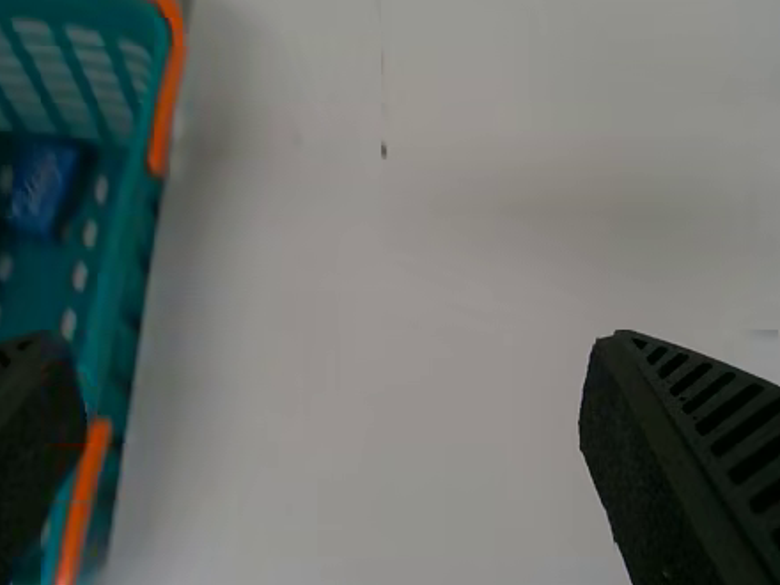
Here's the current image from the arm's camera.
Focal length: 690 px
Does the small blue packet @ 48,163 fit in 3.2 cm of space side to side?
no

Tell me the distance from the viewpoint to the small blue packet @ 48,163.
20.5 in

